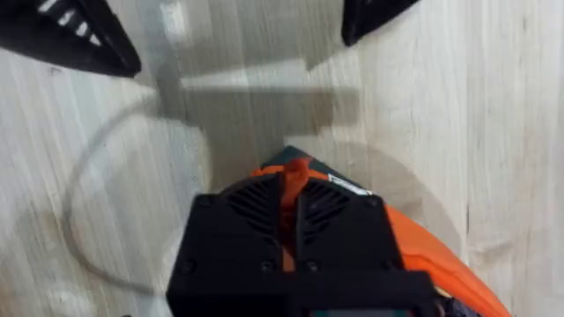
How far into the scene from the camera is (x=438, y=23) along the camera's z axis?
10.22 inches

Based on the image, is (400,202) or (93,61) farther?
(400,202)

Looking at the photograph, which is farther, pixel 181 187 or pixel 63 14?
pixel 181 187

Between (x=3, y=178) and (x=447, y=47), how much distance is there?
1.151ft

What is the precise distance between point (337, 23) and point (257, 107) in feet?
0.29

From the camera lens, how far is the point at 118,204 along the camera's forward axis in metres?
0.24

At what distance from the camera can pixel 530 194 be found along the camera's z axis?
0.30 meters

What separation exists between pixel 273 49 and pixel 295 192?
118 millimetres

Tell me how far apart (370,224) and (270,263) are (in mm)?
50

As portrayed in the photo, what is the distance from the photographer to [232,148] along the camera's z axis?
0.822ft

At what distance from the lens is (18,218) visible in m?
0.23

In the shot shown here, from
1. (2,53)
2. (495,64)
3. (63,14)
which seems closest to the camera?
(63,14)

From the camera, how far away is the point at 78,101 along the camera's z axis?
0.745ft

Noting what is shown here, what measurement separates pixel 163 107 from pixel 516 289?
0.37 m

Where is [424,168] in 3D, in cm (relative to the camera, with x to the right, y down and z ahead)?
(12.1, 1.3, 28.1)

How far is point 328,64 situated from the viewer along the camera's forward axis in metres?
0.25

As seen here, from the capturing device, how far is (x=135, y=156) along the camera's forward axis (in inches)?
9.45

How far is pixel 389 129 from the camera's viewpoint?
10.59 inches

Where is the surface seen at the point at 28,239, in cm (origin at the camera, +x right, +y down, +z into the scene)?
(-19.0, 6.3, 23.8)

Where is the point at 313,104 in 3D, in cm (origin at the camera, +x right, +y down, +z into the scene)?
(2.2, -3.9, 25.4)

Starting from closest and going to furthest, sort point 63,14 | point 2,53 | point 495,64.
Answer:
1. point 63,14
2. point 2,53
3. point 495,64

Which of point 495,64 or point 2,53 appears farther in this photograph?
point 495,64

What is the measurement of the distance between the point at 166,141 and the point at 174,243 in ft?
0.27
